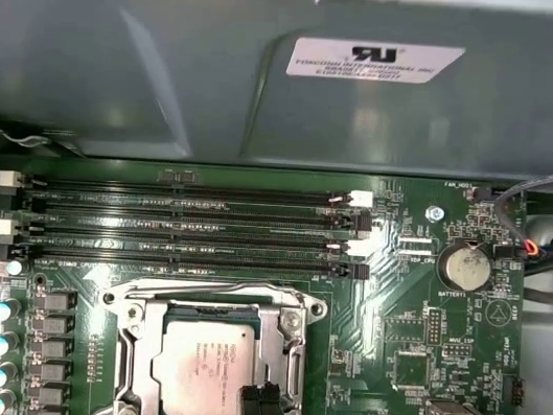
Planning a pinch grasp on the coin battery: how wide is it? About 2.4 cm
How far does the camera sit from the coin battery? About 18.4 cm
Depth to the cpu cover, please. About 18.5 cm
